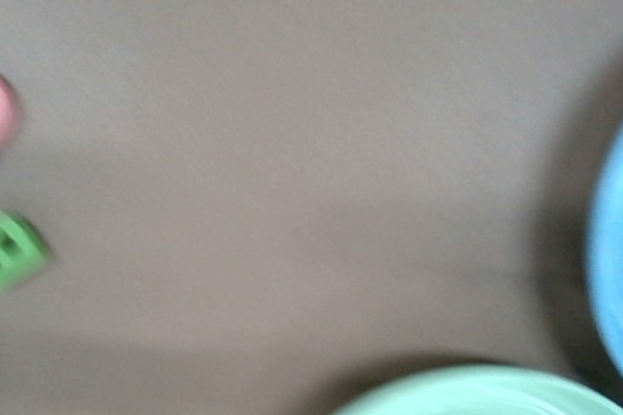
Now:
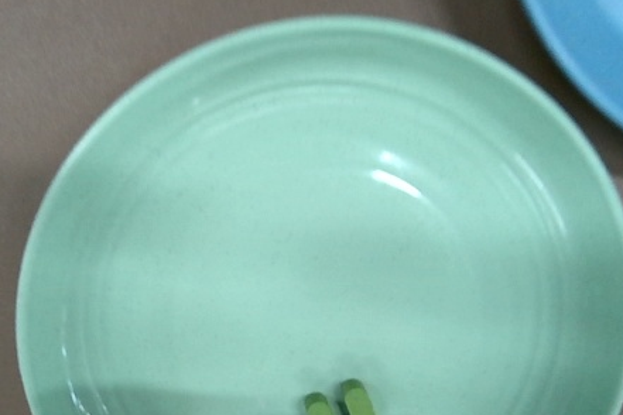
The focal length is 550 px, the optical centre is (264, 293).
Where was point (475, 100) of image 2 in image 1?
[575, 405]
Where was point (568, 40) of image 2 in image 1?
out of view
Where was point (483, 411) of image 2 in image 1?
out of view
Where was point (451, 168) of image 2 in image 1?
out of view
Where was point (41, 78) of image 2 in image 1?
[263, 375]
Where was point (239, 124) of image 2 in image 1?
[407, 411]
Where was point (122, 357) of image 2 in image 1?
out of view
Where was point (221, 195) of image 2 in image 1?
out of view
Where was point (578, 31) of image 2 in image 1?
out of view
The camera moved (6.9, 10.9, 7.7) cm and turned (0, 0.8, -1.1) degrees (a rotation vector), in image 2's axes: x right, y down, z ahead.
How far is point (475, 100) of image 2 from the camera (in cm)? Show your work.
In image 1: (575, 405)
Lens distortion: small
Without the rotation = (575, 405) rotated by (0, -0.8, 1.1) degrees = (563, 410)
Disparity in y = 410 - 100 = 310 px
Pixels from centre = 410 - 293 = 117 px
Depth = (focal length · move down - pixels from centre · move ahead) / disparity = (550 · 10.9 - 117 · 7.7) / 310 = (5995 - 900.9) / 310 = 5094.1 / 310 = 16.4 cm
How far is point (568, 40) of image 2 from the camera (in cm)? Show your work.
In image 1: out of view, so can't triangulate
Estimated depth ≈ 15.4 cm
